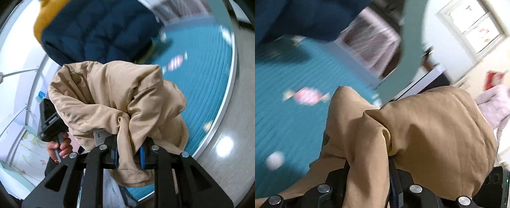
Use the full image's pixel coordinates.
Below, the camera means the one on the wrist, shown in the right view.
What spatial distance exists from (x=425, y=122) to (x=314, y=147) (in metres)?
0.366

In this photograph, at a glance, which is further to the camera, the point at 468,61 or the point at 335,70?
the point at 468,61

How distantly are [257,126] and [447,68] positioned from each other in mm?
2426

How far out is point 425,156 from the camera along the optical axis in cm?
11.6

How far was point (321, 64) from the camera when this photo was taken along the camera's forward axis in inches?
26.33

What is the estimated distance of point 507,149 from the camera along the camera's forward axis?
5.740ft

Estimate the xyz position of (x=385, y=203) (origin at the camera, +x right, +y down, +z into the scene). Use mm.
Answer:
(3, 51, 72)

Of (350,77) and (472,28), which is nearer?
(350,77)

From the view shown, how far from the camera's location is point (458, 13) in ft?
6.374

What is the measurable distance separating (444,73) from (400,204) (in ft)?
6.343

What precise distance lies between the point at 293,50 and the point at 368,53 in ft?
1.324

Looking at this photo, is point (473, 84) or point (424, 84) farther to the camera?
point (473, 84)

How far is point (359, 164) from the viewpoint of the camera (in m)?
0.084

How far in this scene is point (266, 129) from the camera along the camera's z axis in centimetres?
31.7

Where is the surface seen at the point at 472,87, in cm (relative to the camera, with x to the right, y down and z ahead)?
(138.7, -28.1, 221.3)

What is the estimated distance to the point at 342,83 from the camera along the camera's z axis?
688 mm

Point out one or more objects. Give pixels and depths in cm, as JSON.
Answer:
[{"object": "teal quilt", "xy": [264, 116], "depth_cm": 33.1}, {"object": "person", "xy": [501, 105], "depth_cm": 143.7}, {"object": "tan jacket", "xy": [422, 137], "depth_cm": 11.4}]

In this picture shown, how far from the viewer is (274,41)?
52.4cm
